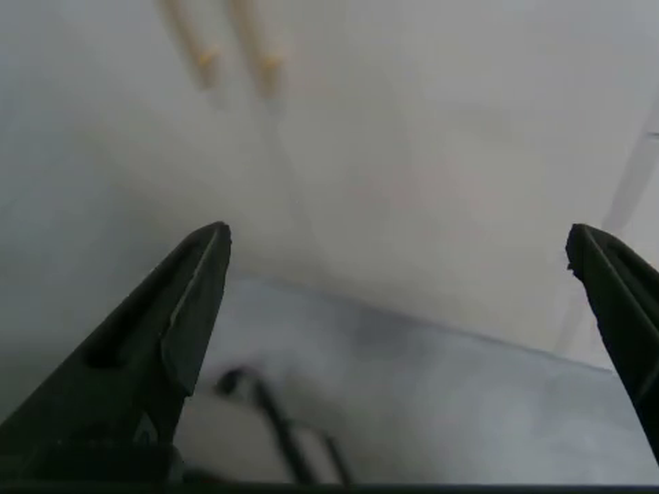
So how far away from us is the spot at pixel [542, 373] in this picture? No need to be exact.
=> ~29in
What's the distance to the spot at pixel [6, 391] from the camera position? No need to be exact.
=> ~33in
what depth is the spot at pixel [80, 198] at
No need to be exact.
=> ~35in
The spot at pixel [577, 92] or the spot at pixel [17, 325]: which one is farther away from the camera?
=> The spot at pixel [17, 325]
Depth reading at the spot at pixel [552, 243]? No need to be exact.
=> ~21in
Find the depth of the spot at pixel [286, 420]. No need to be exact.
=> ~32in
How far does the spot at pixel [80, 198] sit from the spot at pixel [17, 325]? No need to be exact.
=> ~10in
